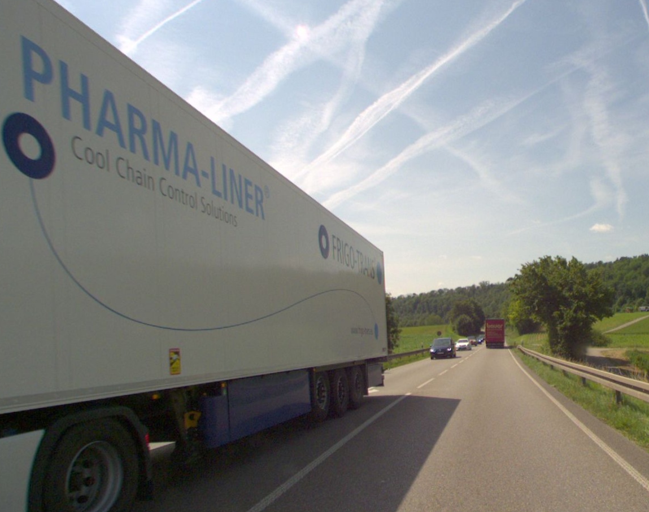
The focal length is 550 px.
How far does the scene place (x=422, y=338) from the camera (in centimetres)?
5105

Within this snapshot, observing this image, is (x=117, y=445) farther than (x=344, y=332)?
No

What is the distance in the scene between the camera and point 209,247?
6669mm

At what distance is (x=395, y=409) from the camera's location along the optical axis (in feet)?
38.0

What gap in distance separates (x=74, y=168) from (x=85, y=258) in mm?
665

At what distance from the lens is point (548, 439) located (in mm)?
7220

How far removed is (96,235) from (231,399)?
304 centimetres

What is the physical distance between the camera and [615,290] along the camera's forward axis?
4208cm

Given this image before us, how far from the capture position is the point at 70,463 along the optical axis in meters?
4.48

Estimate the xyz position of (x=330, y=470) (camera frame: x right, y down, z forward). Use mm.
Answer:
(70, 2438, 6283)

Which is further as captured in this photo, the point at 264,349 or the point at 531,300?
the point at 531,300

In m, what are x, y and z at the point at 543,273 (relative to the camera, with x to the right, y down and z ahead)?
(19.40, 1.23, 46.16)

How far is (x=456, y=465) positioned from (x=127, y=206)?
4269 millimetres

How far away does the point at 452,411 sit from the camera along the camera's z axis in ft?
35.4

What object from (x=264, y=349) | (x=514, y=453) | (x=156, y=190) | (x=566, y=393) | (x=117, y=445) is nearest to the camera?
(x=117, y=445)

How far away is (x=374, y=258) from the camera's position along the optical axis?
14.7 metres

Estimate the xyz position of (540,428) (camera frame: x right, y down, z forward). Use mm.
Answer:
(3530, 2784, 8297)

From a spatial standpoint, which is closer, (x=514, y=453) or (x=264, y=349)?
(x=514, y=453)

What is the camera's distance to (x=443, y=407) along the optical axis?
11505mm

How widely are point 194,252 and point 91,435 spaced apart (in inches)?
87.1

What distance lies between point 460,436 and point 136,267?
198 inches

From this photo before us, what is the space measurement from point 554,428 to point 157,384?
6.04 meters

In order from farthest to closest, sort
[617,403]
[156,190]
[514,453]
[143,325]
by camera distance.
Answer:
[617,403] > [514,453] > [156,190] > [143,325]
